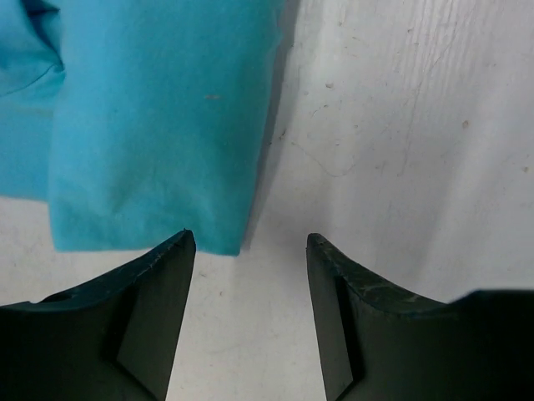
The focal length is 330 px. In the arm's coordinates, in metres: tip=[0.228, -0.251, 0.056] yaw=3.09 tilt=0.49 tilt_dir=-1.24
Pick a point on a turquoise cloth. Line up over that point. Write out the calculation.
Turquoise cloth: at (132, 120)
Where the gripper would land: (267, 199)
Error right in the picture ≈ -0.047 m
Error up in the picture ≈ 0.054 m
Picture right, in the arm's axes = (cos(yaw), sin(yaw)) = (cos(3.09), sin(3.09)) = (-0.999, 0.052)
Picture up, in the arm's axes = (-sin(yaw), cos(yaw)) = (-0.052, -0.999)
Move = error right × picture right + error up × picture up = -0.047 × (-0.999, 0.052) + 0.054 × (-0.052, -0.999) = (0.044, -0.056) m
Goal = tip + move = (0.228, -0.251) + (0.044, -0.056) = (0.272, -0.307) m
Distance to move = √(0.044² + (-0.056)²) = 0.071 m
Lined up before the move (within 0.02 m)? 0.071 ≥ 0.02, so no
